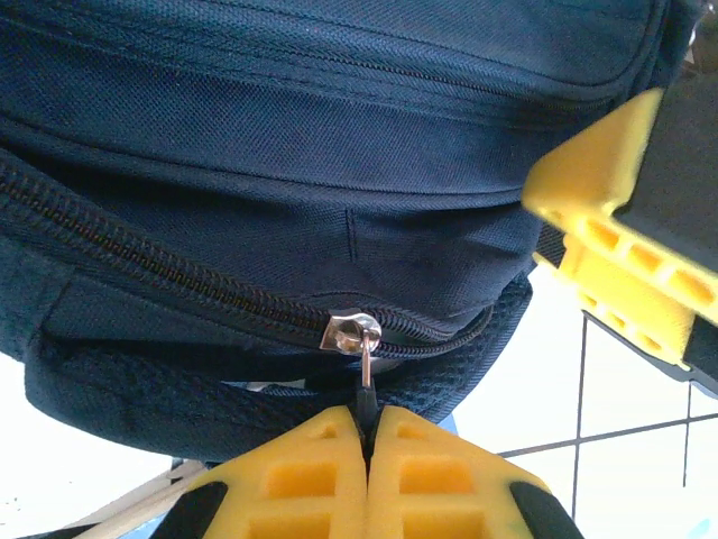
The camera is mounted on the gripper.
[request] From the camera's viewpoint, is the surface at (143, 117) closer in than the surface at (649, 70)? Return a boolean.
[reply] true
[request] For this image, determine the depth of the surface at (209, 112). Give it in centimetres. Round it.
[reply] Seen from the camera, the surface at (209, 112) lies at a depth of 10 cm.
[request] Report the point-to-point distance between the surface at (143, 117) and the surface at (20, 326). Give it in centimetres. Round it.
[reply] The surface at (143, 117) and the surface at (20, 326) sit about 5 cm from each other.
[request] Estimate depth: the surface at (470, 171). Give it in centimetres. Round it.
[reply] Looking through the camera, the surface at (470, 171) is about 14 cm away.
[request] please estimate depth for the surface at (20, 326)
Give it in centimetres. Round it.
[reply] From where the picture was taken, the surface at (20, 326) is about 10 cm away.
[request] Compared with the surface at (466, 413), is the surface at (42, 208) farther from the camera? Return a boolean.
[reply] false
